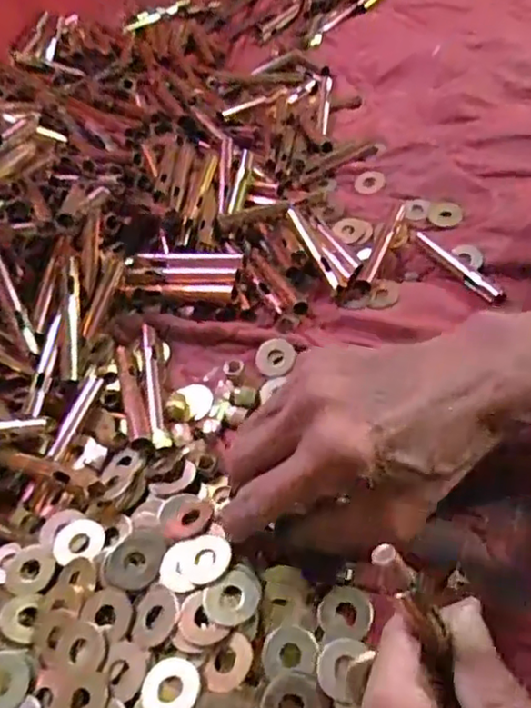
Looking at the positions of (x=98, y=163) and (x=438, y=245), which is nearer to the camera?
(x=438, y=245)

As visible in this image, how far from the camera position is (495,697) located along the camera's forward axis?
0.708 ft

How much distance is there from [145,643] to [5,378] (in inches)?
7.96

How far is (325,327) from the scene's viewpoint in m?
0.413

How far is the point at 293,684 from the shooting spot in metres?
0.281

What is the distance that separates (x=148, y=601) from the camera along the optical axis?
30.8 cm

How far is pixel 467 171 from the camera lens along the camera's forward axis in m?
0.485

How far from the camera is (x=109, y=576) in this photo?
1.043ft

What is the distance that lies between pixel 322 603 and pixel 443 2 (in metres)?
0.614

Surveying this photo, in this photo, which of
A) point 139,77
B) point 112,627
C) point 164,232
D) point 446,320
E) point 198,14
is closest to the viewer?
point 112,627

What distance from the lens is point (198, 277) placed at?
17.67 inches

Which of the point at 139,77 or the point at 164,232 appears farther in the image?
the point at 139,77

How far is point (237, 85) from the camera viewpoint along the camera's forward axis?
635 millimetres

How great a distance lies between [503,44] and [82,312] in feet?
1.516

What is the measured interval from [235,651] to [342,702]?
0.165 ft

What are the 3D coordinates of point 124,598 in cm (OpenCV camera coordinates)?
(-6.4, 11.2, 31.1)

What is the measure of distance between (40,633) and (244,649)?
0.098m

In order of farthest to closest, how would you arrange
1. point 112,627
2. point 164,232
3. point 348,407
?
point 164,232 → point 112,627 → point 348,407

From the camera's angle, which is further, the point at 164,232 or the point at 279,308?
the point at 164,232

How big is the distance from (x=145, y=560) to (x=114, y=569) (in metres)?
0.015

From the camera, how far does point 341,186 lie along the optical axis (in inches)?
20.39

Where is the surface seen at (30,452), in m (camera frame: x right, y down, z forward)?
(-0.133, 0.055, 0.388)

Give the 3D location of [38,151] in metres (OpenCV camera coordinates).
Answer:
(-0.159, -0.144, 0.470)
